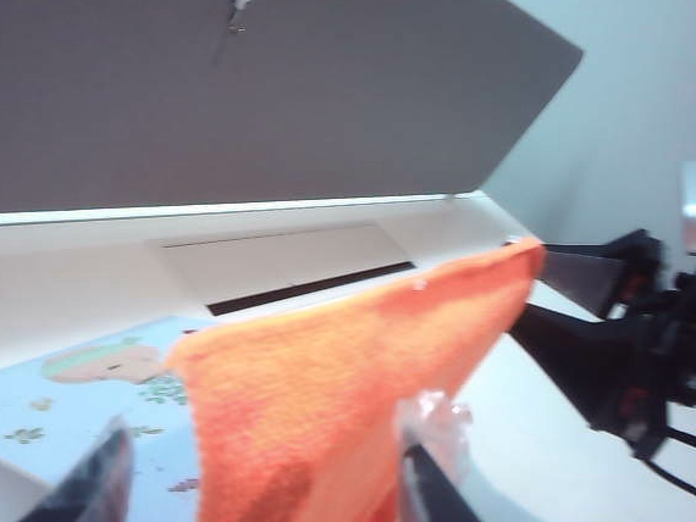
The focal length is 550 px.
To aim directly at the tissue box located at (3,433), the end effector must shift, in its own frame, down.
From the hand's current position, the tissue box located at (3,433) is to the left.
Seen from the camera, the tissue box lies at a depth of 26.1 centimeters.
